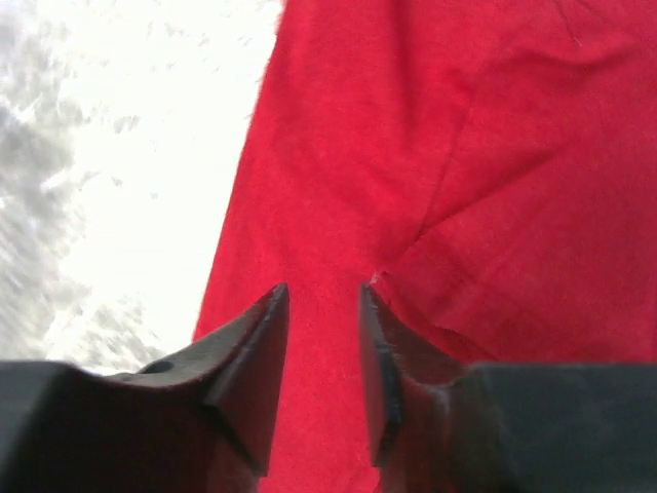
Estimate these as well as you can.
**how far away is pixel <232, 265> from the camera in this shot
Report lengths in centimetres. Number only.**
21.6

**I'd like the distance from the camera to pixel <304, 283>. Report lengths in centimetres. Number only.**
20.5

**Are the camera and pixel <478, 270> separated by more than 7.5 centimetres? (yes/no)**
Yes

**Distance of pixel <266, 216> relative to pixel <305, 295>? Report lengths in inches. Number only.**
1.8

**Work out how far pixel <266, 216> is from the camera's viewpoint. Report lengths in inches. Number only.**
8.0

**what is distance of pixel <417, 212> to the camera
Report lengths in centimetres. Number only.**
18.0

